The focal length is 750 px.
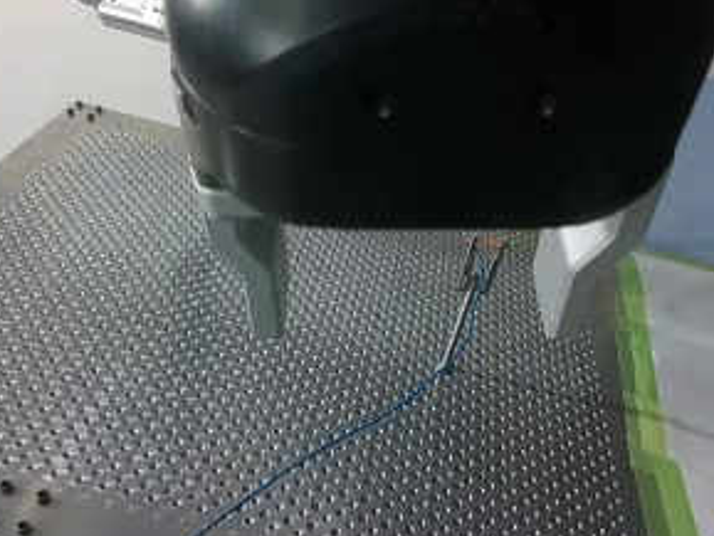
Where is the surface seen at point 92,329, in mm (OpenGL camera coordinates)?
(-263, -62, -748)

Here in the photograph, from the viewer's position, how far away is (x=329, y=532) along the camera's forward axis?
60.8cm

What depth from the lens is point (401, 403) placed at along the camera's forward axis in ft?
2.444

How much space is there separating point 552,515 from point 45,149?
78.1cm

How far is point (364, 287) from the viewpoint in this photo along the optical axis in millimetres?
899

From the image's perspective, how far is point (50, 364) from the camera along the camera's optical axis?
0.699 meters

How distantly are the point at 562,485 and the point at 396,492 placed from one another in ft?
0.541

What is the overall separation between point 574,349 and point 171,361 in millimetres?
464

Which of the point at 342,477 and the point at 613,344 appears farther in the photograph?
the point at 613,344

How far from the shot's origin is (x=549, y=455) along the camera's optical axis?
2.399 ft

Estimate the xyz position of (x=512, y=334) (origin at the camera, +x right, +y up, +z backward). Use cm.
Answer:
(18.4, -7.9, -88.5)

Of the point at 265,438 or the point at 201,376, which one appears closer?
the point at 265,438

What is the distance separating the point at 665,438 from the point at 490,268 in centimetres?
30.6

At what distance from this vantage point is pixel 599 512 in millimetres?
684

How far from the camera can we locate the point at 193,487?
24.35 inches

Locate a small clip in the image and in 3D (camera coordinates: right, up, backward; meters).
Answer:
[485, 255], at (0.173, 0.017, -1.012)

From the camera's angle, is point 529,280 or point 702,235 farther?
point 702,235

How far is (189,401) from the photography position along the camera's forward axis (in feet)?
2.280
